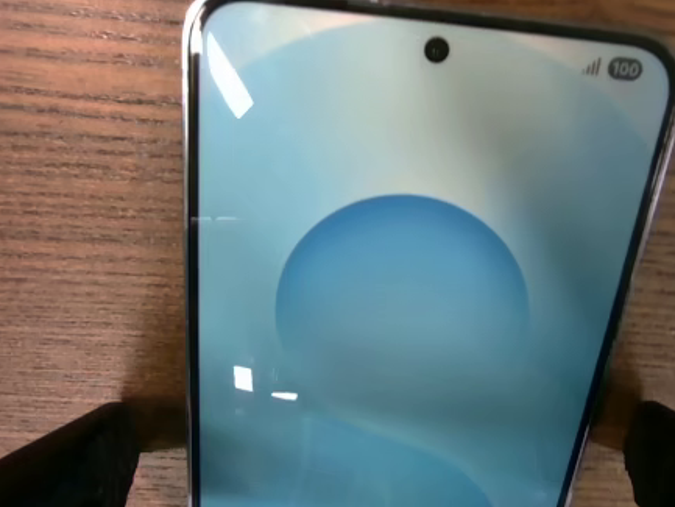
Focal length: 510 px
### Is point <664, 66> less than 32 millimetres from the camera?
No.

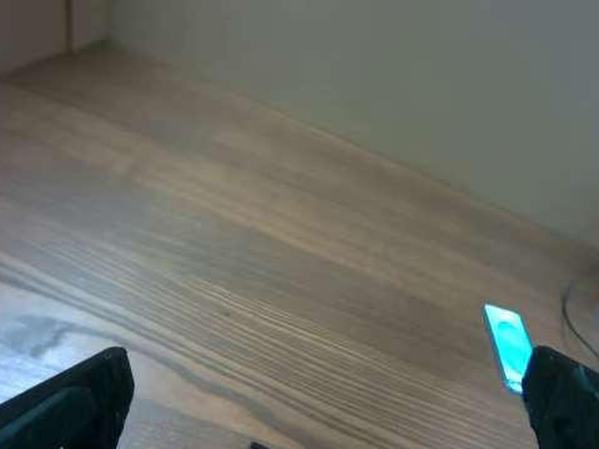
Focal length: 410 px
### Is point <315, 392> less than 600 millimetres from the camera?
Yes.

